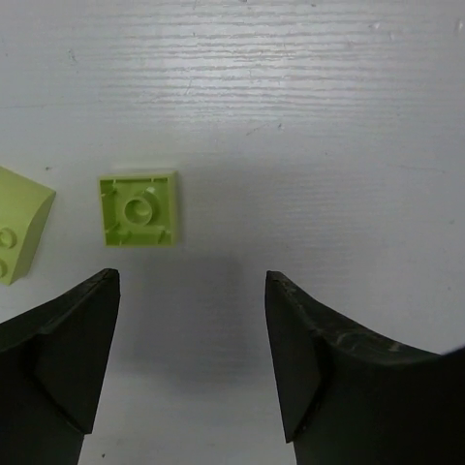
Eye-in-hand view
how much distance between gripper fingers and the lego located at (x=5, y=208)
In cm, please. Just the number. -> 9.2
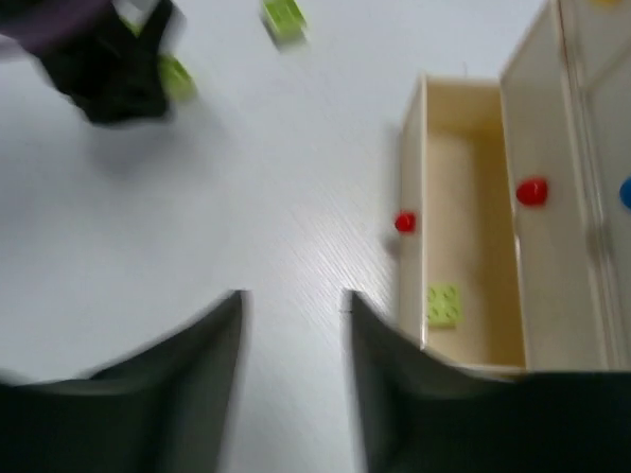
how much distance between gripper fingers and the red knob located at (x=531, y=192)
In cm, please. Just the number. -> 18.2
